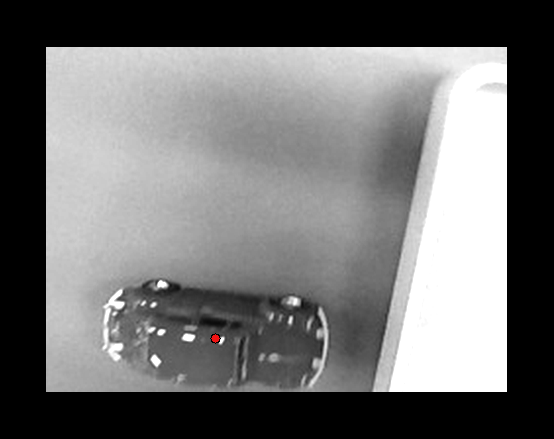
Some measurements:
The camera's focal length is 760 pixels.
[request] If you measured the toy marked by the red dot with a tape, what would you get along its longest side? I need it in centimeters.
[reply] 11.4 cm end to end.
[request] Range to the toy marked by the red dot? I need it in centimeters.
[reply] Maybe 36.5 cm.
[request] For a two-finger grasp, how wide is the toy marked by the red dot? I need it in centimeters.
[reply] 4.7 cm, roughly.
